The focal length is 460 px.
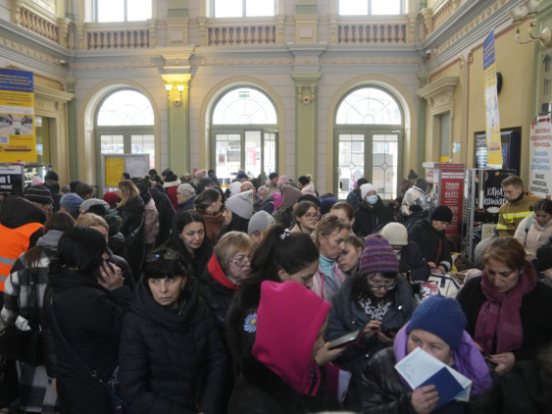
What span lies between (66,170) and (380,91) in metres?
8.50

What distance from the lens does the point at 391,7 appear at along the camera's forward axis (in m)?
11.6

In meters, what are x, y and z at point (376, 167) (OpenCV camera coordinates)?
(2.67, -1.05, 12.08)

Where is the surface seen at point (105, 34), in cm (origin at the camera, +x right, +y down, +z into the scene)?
(-443, -447, 1184)

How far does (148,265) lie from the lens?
2127mm

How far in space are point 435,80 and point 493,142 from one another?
467cm

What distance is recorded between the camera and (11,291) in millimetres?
2694

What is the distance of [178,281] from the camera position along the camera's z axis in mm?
2147

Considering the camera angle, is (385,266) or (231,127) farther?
(231,127)

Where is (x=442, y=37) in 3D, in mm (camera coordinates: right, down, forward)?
(3587, -3639, 9824)

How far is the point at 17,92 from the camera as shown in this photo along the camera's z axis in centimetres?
826

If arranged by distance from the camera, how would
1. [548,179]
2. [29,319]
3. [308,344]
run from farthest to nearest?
[548,179]
[29,319]
[308,344]

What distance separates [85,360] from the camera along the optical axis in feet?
7.44

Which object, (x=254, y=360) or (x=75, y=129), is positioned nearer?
(x=254, y=360)

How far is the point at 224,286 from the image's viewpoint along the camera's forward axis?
2491 mm

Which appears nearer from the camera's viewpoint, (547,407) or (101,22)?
(547,407)

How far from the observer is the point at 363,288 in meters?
2.36

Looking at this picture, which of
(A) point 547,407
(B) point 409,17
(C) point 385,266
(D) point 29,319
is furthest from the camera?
(B) point 409,17

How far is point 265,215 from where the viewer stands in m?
3.75

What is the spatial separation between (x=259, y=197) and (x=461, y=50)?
16.3 feet

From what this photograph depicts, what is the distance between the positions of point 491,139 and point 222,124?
7.73m

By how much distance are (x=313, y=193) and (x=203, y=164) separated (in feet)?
19.9

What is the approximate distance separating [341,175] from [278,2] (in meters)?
4.60
